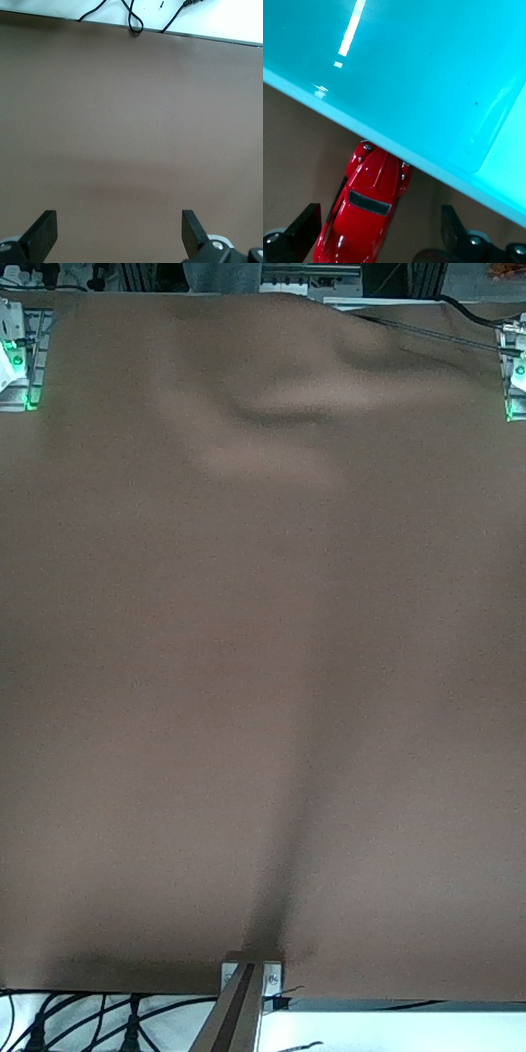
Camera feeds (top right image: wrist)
Operator: Which sits further from the lens, point (475, 50) or the red beetle toy at pixel (360, 216)? Return JSON.
Robot: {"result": "point (475, 50)"}
Operator: Depth reading at point (377, 55) (millimetres)? Return JSON.
Robot: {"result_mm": 159}
Operator: From the viewpoint of this shot, is point (504, 44) under 100 mm away? Return JSON.
Robot: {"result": false}
